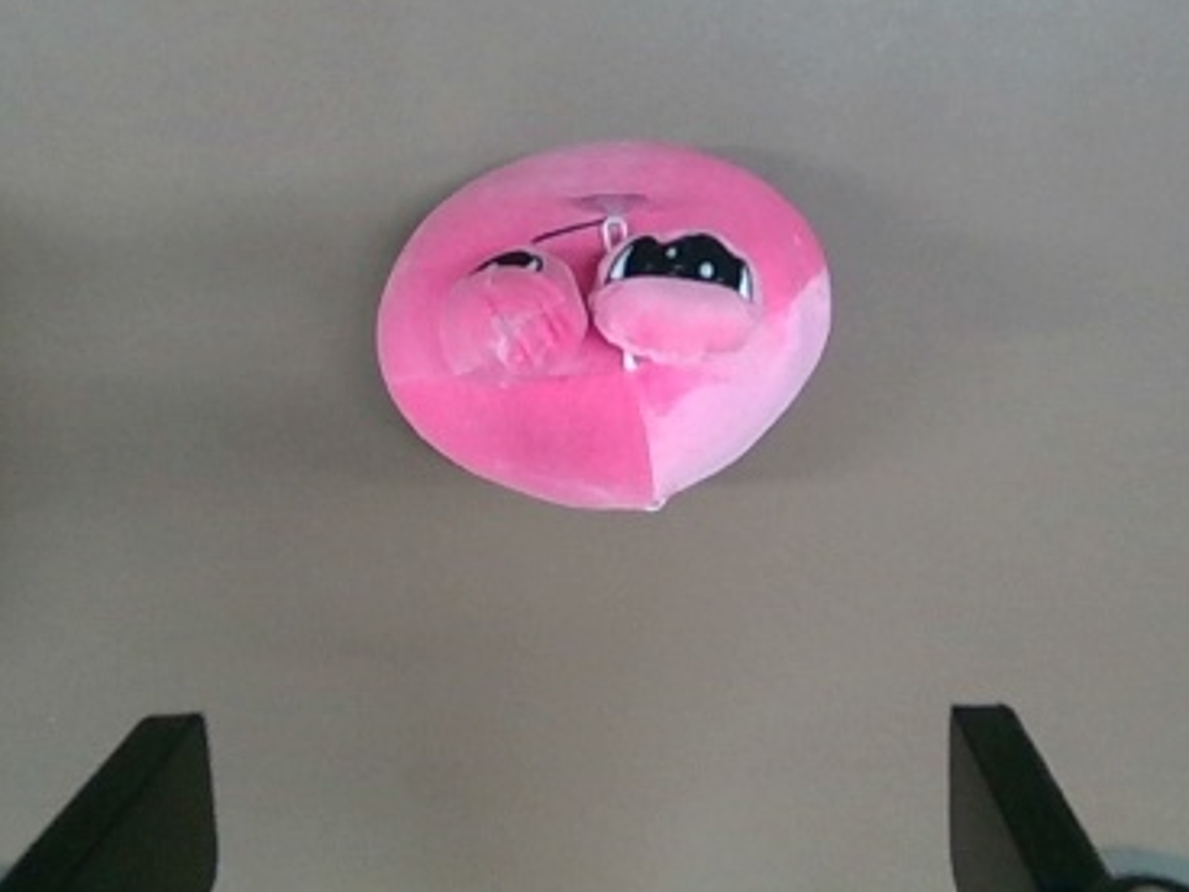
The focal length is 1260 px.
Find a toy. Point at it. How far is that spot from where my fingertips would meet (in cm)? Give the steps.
Where the fingertips would meet: pixel (584, 731), depth ≈ 16.4 cm
Toy: pixel (605, 318), depth ≈ 41.5 cm
Ahead = object depth − fingertip depth = 41.5 − 16.4 = 25.1 cm
Right of the fingertips ≈ -0.9 cm
Down from the fingertips ≈ -4.6 cm
Total distance = √(ahead² + right² + down²) = √(25.1² + (-0.9)² + (-4.6)²) = 25.5 cm
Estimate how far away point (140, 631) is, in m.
0.627
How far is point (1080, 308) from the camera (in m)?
0.590
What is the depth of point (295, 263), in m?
0.594
